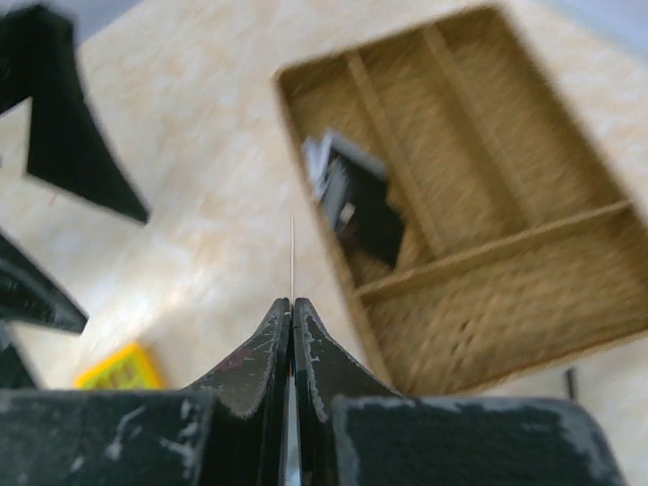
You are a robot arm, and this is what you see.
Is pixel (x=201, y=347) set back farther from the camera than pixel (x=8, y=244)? Yes.
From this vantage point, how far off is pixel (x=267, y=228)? Depth: 45.8 centimeters.
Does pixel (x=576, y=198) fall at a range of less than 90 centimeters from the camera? Yes.
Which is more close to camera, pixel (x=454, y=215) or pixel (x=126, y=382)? Pixel (x=126, y=382), by the look of it.
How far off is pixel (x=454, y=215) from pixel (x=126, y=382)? My estimate is 34.7 centimeters.
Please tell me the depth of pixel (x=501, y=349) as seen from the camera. Depth: 39.7 centimeters.
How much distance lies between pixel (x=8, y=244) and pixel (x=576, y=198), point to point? I'd say 46.0 centimeters.
